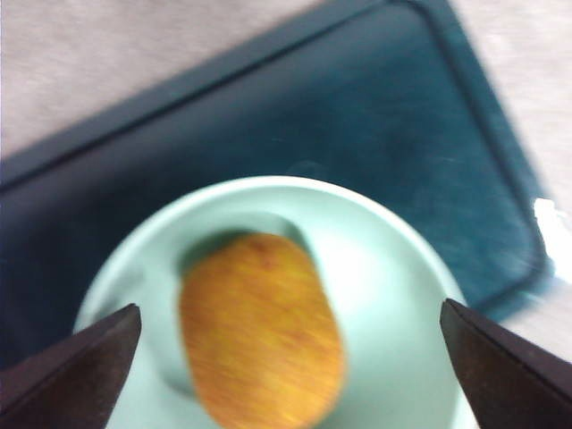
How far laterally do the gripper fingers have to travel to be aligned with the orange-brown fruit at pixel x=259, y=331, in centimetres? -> Left 1.2 cm
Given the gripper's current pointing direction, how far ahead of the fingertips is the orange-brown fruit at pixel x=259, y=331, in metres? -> 0.006 m
